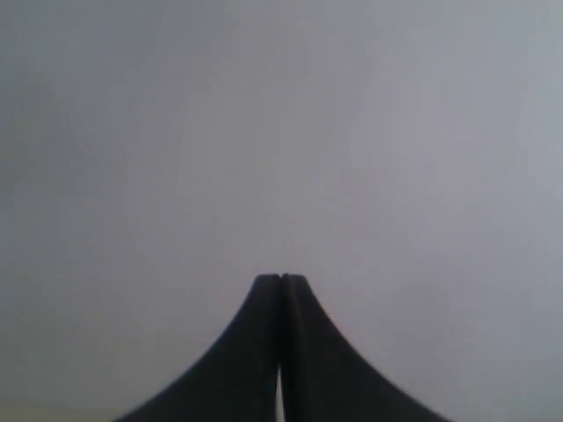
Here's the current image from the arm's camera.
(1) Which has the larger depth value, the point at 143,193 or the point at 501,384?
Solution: The point at 501,384 is further.
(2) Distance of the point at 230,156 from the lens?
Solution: The camera is 490 mm from the point at 230,156.
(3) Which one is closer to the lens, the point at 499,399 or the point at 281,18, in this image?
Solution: The point at 281,18 is closest.
